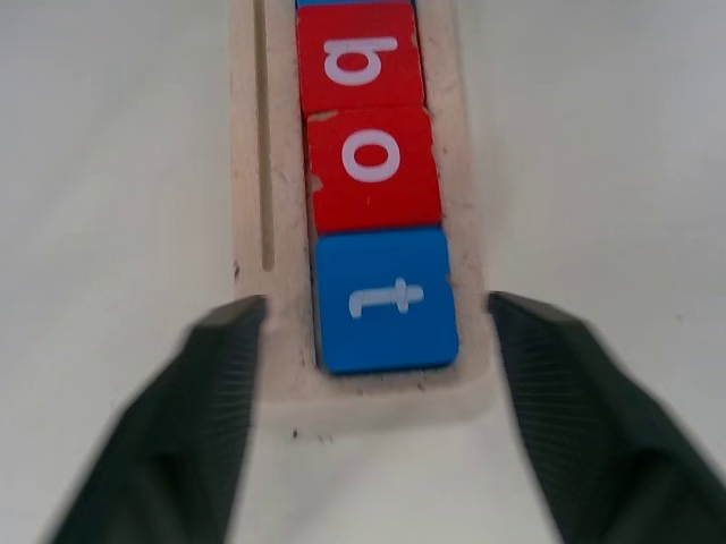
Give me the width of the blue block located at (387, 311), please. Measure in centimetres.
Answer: 3.0
